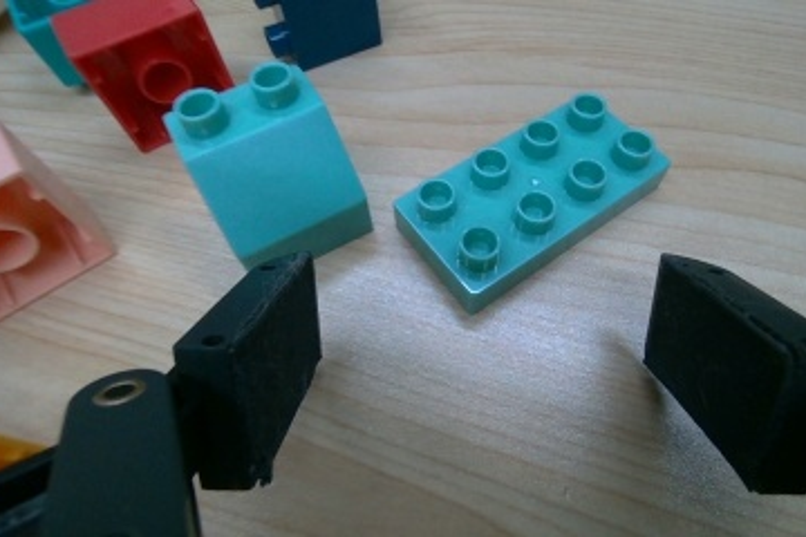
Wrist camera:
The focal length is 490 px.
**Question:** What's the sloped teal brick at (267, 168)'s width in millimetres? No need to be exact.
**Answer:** Just about 30 millimetres.

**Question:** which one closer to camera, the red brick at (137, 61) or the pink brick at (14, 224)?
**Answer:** Pretty sure it's the pink brick.

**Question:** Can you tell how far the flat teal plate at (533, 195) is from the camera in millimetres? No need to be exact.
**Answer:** Somewhere near 110 millimetres.

